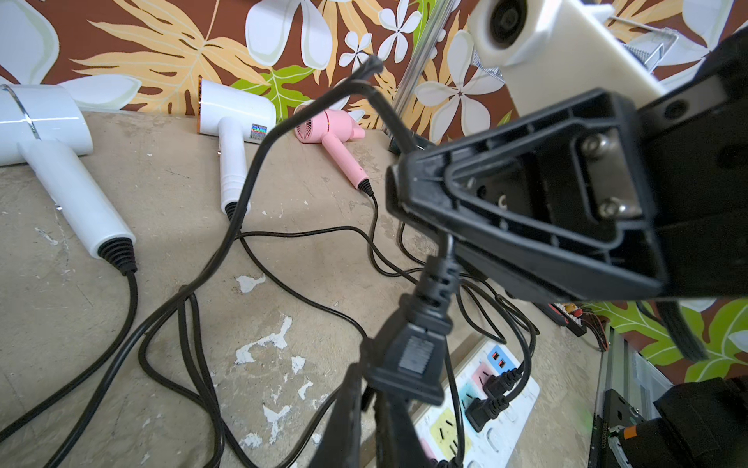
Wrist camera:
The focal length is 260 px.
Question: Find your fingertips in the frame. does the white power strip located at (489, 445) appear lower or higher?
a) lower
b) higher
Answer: a

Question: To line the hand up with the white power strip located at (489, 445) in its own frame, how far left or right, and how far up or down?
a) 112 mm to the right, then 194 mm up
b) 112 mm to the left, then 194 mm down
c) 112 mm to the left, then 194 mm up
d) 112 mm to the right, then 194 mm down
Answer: d

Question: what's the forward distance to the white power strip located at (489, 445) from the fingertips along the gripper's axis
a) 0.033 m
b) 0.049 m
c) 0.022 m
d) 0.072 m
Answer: d

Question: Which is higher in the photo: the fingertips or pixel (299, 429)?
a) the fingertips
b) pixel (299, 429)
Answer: a

